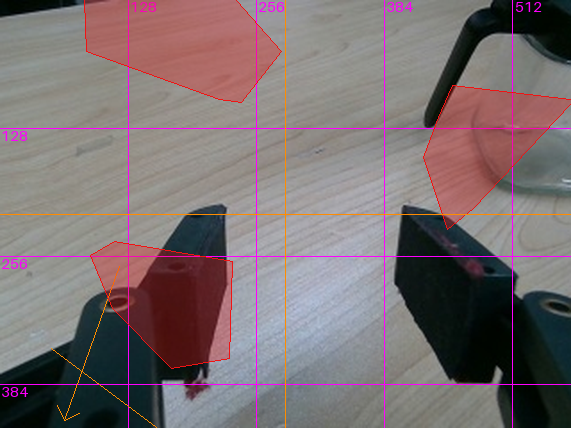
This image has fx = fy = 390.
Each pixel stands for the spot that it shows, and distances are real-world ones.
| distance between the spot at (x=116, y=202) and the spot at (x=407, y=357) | 5.8 inches |
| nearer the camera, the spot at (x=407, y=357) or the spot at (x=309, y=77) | The spot at (x=407, y=357) |
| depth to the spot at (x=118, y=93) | 10.5 inches |
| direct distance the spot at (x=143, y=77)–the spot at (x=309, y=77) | 4.9 inches |
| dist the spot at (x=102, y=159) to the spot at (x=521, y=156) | 9.3 inches |
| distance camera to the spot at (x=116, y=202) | 7.4 inches |
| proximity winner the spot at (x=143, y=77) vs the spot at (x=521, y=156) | The spot at (x=521, y=156) |
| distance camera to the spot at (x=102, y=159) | 8.4 inches |
